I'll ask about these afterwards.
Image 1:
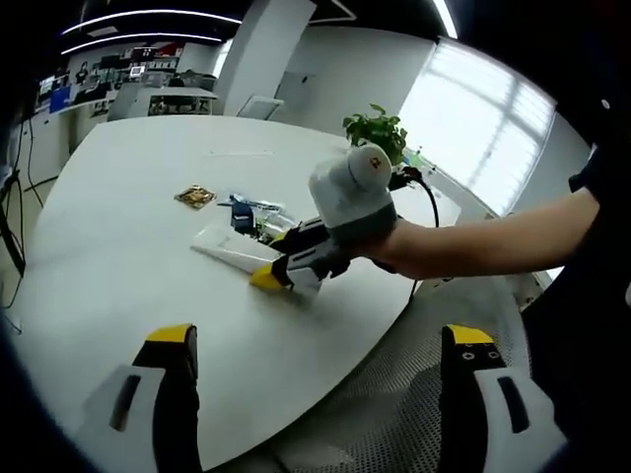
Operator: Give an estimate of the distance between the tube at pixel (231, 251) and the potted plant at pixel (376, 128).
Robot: I'd say 98.6 centimetres.
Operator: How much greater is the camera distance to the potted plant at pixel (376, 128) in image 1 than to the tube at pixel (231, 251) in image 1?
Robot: About 68.2 centimetres.
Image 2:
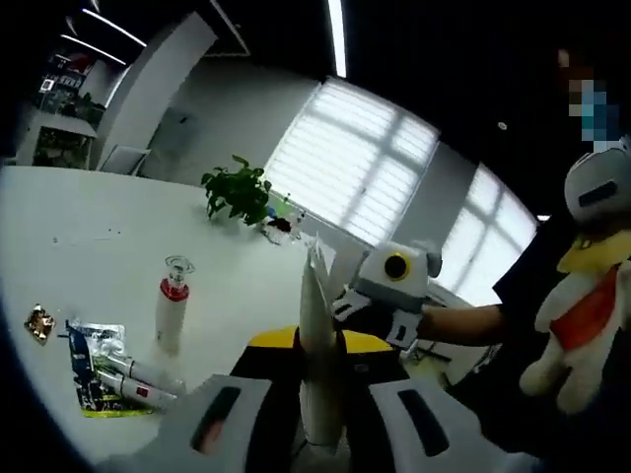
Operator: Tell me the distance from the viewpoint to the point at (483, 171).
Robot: Roughly 220.7 centimetres.
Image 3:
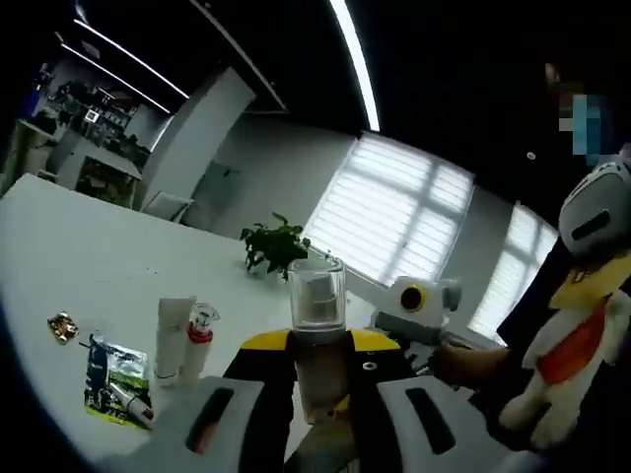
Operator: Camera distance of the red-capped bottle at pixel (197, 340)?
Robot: It's roughly 23.8 centimetres from the lens.
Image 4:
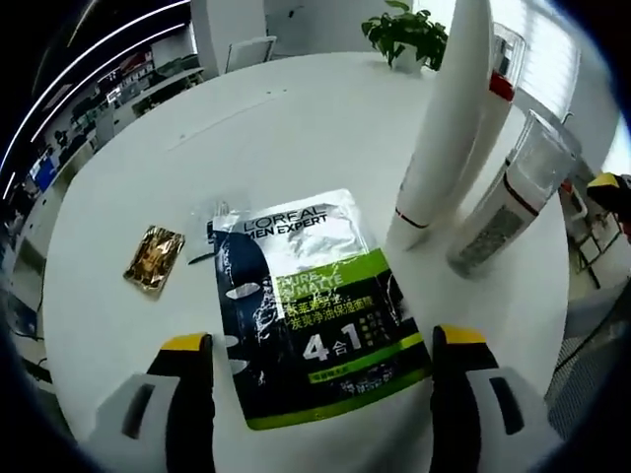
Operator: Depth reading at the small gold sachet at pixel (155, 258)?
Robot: About 14.6 centimetres from the camera.
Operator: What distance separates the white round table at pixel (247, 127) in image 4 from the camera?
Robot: The camera is 26.8 centimetres from the white round table at pixel (247, 127) in image 4.
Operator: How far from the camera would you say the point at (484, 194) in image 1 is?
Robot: I'd say 181.1 centimetres.
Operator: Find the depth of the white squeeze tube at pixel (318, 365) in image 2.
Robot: It's about 9.1 centimetres away.
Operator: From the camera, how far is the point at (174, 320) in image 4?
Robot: I'd estimate 11.9 centimetres.
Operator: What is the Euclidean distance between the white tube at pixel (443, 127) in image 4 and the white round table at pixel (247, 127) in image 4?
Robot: It's about 28.2 centimetres.
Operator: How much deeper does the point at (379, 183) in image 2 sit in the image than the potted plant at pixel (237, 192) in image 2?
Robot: 153.8 centimetres, approximately.
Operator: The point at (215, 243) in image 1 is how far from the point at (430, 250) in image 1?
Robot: Approximately 27.8 centimetres.
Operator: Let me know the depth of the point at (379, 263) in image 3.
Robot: 240.9 centimetres from the camera.
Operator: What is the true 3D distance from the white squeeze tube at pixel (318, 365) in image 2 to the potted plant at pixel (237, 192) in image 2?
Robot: Best guess: 91.6 centimetres.
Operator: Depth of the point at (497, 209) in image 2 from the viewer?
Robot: The point at (497, 209) in image 2 sits about 223.1 centimetres away.
